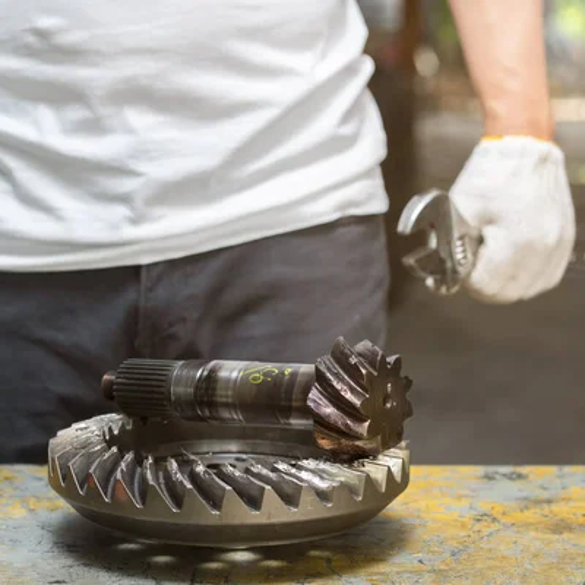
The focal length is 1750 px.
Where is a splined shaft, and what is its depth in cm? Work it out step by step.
Location: (278, 394)
Edge pixels: (103, 385), (410, 402)
Apparent size = √((410 - 103)² + (402 - 385)²) = 307 px
Actual size ≈ 23.5 cm
Distance from the camera = focal length × actual size / apparent size = 1750 × 23.5 / 307 = 134.0 cm
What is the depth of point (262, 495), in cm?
127.5
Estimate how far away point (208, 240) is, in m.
1.64
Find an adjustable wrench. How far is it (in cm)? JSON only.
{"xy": [467, 242], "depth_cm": 171.2}
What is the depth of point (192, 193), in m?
1.63
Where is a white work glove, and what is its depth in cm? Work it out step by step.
Location: (516, 217)
Edge pixels: (514, 136), (519, 299)
Apparent size = √((519 - 514)² + (299 - 136)²) = 163 px
Actual size ≈ 16.1 cm
Distance from the camera = focal length × actual size / apparent size = 1750 × 16.1 / 163 = 172.9 cm
